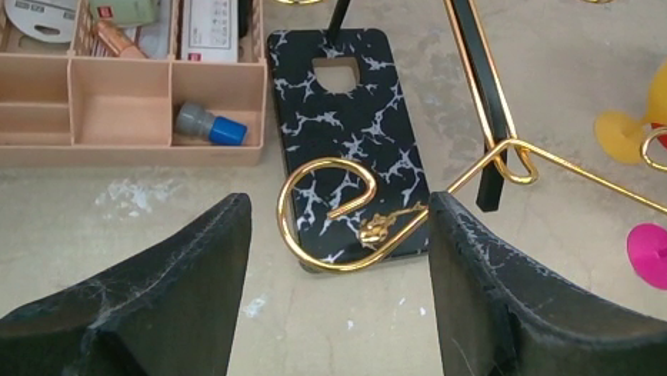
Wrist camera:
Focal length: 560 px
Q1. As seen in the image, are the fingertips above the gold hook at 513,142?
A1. no

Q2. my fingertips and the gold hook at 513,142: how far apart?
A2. around 165 mm

